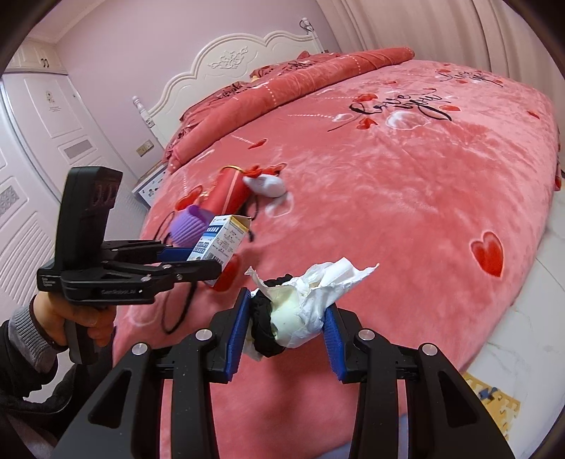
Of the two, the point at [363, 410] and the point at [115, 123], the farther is the point at [115, 123].
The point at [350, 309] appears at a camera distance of 167 millimeters.
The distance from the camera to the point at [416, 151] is 259 millimeters.
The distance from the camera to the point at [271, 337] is 105 millimeters.
